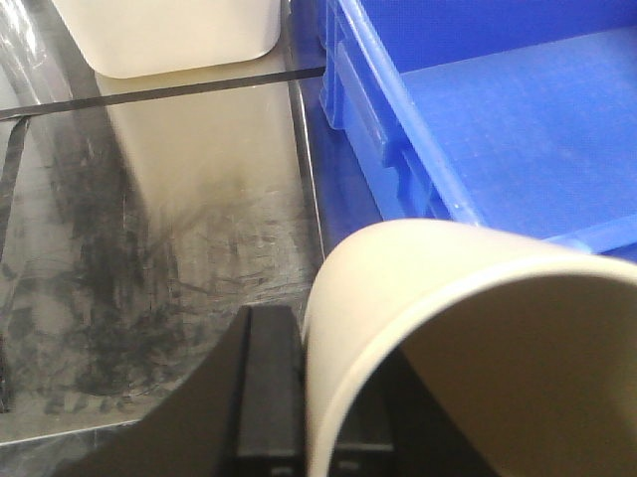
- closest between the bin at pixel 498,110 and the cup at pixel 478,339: The cup
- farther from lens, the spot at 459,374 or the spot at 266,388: The spot at 459,374
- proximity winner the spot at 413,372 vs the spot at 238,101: The spot at 413,372
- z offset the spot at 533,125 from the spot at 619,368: 40.0cm
